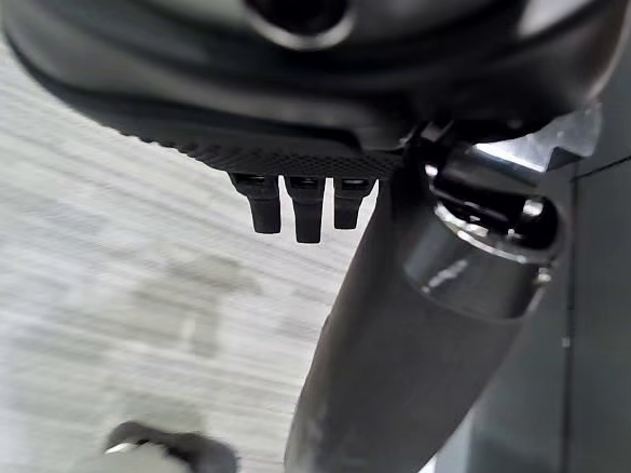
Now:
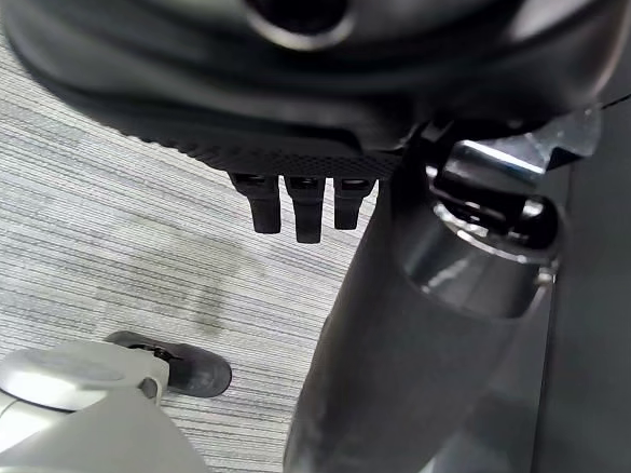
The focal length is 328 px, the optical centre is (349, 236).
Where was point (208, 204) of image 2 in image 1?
[216, 278]
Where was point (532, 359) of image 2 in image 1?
[548, 427]
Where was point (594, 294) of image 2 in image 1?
[606, 358]
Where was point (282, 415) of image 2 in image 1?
out of view
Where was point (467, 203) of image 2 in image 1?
on the gripper
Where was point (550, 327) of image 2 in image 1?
[564, 392]
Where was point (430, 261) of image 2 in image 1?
on the gripper
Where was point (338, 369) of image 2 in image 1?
on the gripper
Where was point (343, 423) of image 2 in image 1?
on the gripper
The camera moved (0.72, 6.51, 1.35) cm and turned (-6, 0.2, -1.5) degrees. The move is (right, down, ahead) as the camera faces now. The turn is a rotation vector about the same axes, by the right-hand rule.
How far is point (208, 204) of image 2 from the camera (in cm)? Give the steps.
In image 1: (216, 278)
Lens distortion: small
Without the rotation = (216, 278) rotated by (6, -0.2, 1.5) degrees = (215, 240)
Disparity in y = 240 − 204 = 36 px
Pixels from centre = 240 − 236 = 4 px
Depth = (focal length × move down − pixels from centre × move ahead) / disparity = (328 × 6.51 − 4 × 1.35) / 36 = (2135.28 − 5.4) / 36 = 2129.88 / 36 = 59.2 cm
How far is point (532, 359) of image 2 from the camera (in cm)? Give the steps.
In image 1: (548, 427)
Lens distortion: small
Without the rotation = (548, 427) rotated by (6, -0.2, 1.5) degrees = (532, 388)
Disparity in y = 388 − 359 = 29 px
Pixels from centre = 388 − 236 = 152 px
Depth = (focal length × move down − pixels from centre × move ahead) / disparity = (328 × 6.51 − 152 × 1.35) / 29 = (2135.28 − 205.2) / 29 = 1930.08 / 29 = 66.6 cm
